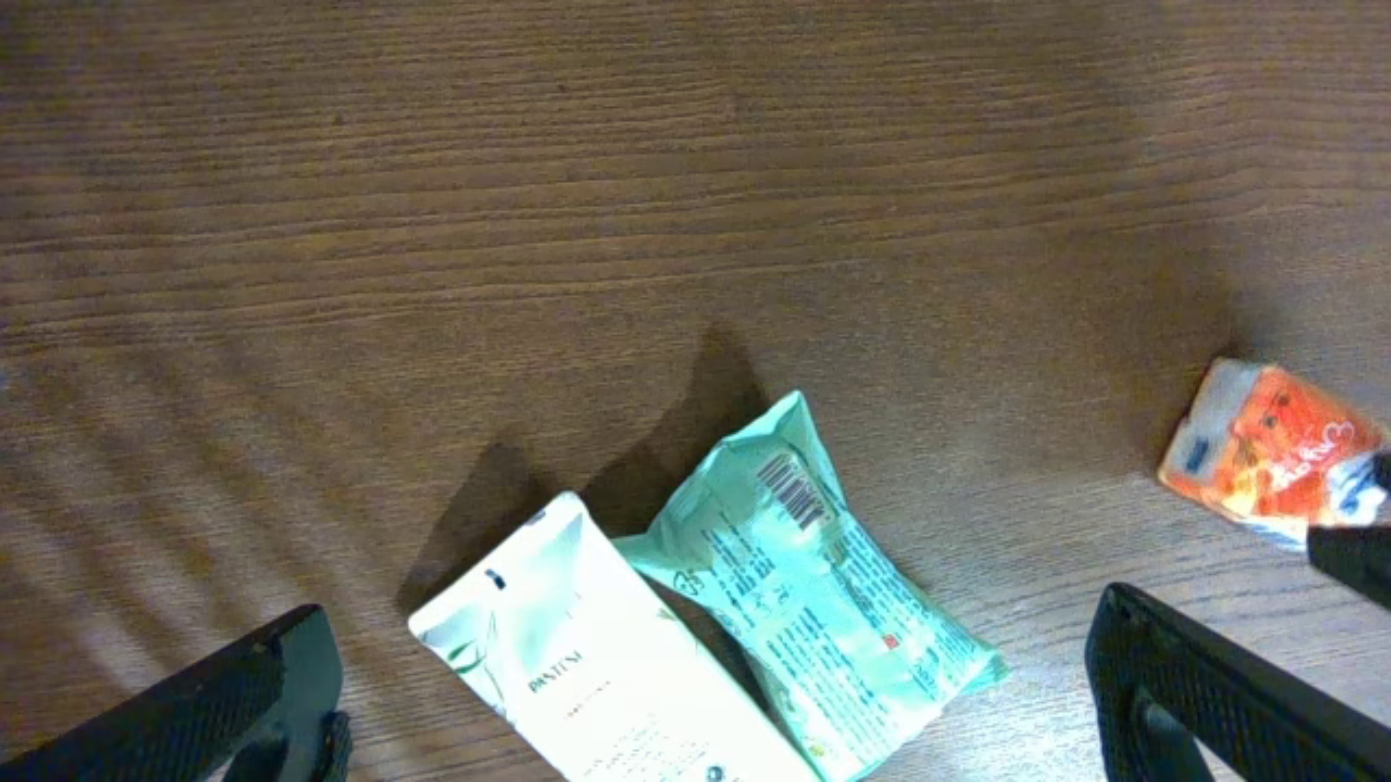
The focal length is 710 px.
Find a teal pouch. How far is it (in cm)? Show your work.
Position in the image: (755, 544)
Edge pixels: (702, 461), (910, 737)
Size in pixels = √((910 − 702)² + (737 − 461)²) = 346 px
Real size ≈ 11.2 cm
Distance = focal length × real size / size in pixels = 710 × 11.2 / 346 = 23.0 cm
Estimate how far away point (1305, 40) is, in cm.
25.3
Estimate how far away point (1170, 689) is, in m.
0.075
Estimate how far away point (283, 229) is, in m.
0.213
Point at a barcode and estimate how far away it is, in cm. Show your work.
Position in the image: (785, 478)
Edge pixels: (770, 460), (816, 518)
Size in pixels = √((816 − 770)² + (518 − 460)²) = 74 px
Real size ≈ 2.3 cm
Distance = focal length × real size / size in pixels = 710 × 2.3 / 74 = 22.1 cm
